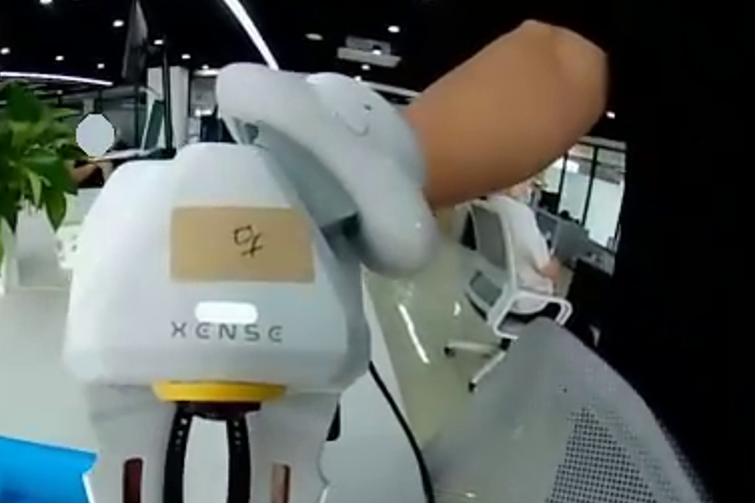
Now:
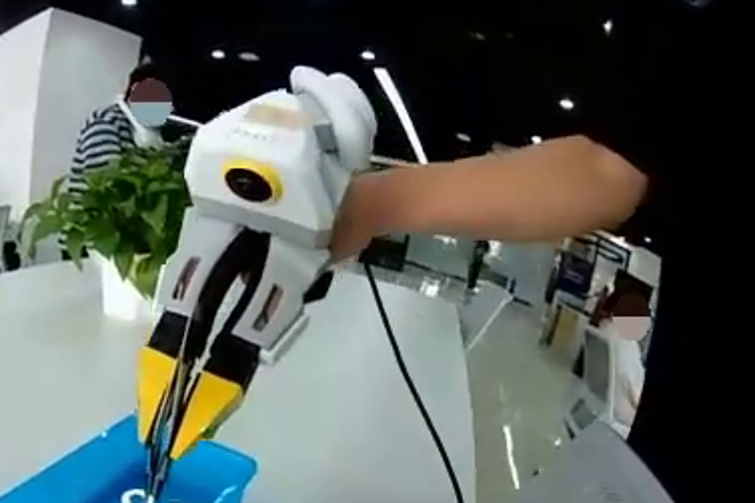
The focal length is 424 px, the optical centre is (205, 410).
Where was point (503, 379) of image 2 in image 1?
hidden
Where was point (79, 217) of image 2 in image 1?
out of view
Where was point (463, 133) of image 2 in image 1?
[314, 33]
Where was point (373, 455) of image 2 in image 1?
hidden
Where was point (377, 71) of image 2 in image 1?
out of view
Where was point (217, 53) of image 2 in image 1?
out of view
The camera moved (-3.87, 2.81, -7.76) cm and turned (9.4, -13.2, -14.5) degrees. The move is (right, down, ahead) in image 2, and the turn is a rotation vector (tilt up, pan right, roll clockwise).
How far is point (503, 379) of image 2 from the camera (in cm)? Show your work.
Match in image 1: hidden, so can't triangulate
Estimated depth ≈ 285.0 cm
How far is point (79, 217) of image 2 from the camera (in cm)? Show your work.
Match in image 1: out of view, so can't triangulate
Estimated depth ≈ 62.2 cm
